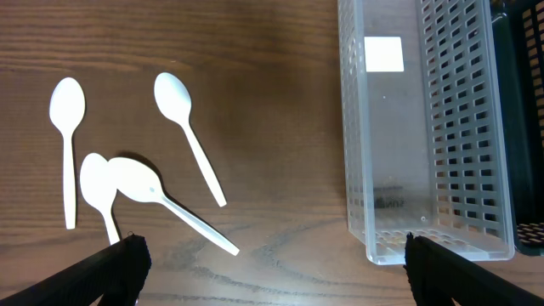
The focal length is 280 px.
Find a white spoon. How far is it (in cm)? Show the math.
Position in the image: (66, 106)
Edges: (67, 77), (67, 228)
Span in the image = 228 - 77 = 151 px
Physical span ≈ 16.8 cm
Distance = focal length * physical span / span in the image = 280 * 16.8 / 151 = 31.2 cm
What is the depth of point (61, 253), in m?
0.291
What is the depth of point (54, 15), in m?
0.317
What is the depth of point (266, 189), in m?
0.313
